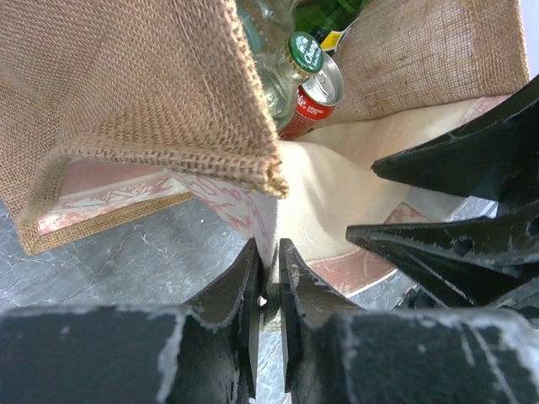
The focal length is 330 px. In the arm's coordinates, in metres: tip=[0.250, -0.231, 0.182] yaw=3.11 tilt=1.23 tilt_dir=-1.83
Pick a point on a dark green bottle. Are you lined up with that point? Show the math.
Dark green bottle: at (326, 18)
Going straight down, the gripper lands at: (177, 275)
Gap right in the picture ≈ 0.075 m
Gap up in the picture ≈ 0.216 m
Picture right, in the arm's axes = (cos(yaw), sin(yaw)) = (cos(3.11), sin(3.11)) = (-1.000, 0.032)
Picture up, in the arm's axes = (-sin(yaw), cos(yaw)) = (-0.032, -1.000)
Move = gap right × picture right + gap up × picture up = 0.075 × (-1.000, 0.032) + 0.216 × (-0.032, -1.000) = (-0.082, -0.214) m
Target = tip + move = (0.250, -0.231) + (-0.082, -0.214) = (0.168, -0.445) m
Length of the move = √((-0.082)² + (-0.214)²) = 0.229 m
Lined up (within 0.02 m)? 0.229 ≥ 0.02, so no
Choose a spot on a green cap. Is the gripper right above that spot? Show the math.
Green cap: at (304, 48)
Going straight down, the gripper lands at: (177, 275)
Gap right in the picture ≈ 0.017 m
Gap up in the picture ≈ 0.121 m
Picture right, in the arm's axes = (cos(yaw), sin(yaw)) = (cos(3.11), sin(3.11)) = (-1.000, 0.032)
Picture up, in the arm's axes = (-sin(yaw), cos(yaw)) = (-0.032, -1.000)
Move = gap right × picture right + gap up × picture up = 0.017 × (-1.000, 0.032) + 0.121 × (-0.032, -1.000) = (-0.021, -0.120) m
Target = tip + move = (0.250, -0.231) + (-0.021, -0.120) = (0.229, -0.351) m
Length of the move = √((-0.021)² + (-0.120)²) = 0.122 m
Lined up (within 0.02 m)? 0.122 ≥ 0.02, so no
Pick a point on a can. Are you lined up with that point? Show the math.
Can: at (321, 93)
Going straight down, the gripper lands at: (177, 275)
Gap right in the picture ≈ 0.076 m
Gap up in the picture ≈ 0.146 m
Picture right, in the arm's axes = (cos(yaw), sin(yaw)) = (cos(3.11), sin(3.11)) = (-1.000, 0.032)
Picture up, in the arm's axes = (-sin(yaw), cos(yaw)) = (-0.032, -1.000)
Move = gap right × picture right + gap up × picture up = 0.076 × (-1.000, 0.032) + 0.146 × (-0.032, -1.000) = (-0.081, -0.144) m
Target = tip + move = (0.250, -0.231) + (-0.081, -0.144) = (0.169, -0.375) m
Length of the move = √((-0.081)² + (-0.144)²) = 0.165 m
Lined up (within 0.02 m)? 0.165 ≥ 0.02, so no
